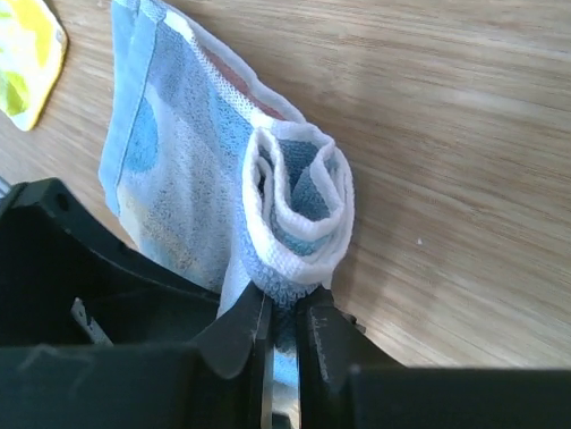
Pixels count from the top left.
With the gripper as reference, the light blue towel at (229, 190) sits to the left.
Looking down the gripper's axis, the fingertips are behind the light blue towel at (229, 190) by 5.8 cm.
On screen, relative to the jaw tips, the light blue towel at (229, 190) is higher.
